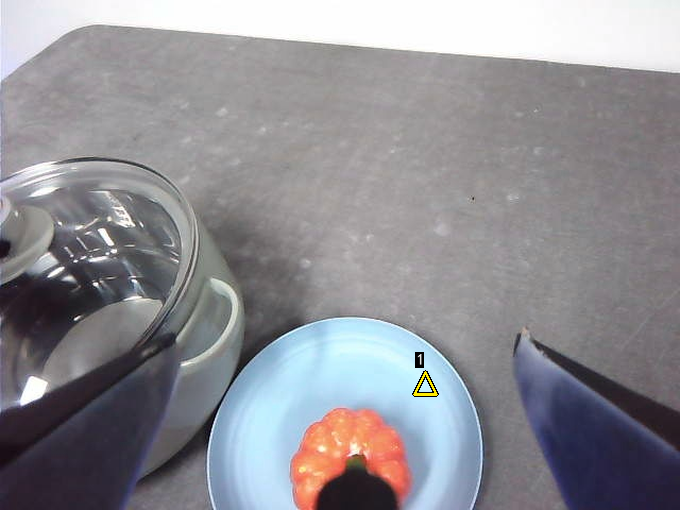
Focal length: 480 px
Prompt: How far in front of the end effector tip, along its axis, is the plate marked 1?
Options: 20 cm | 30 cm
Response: 20 cm

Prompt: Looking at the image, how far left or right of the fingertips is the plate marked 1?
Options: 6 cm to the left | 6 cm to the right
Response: 6 cm to the right

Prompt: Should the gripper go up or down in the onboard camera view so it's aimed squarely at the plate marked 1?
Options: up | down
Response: down

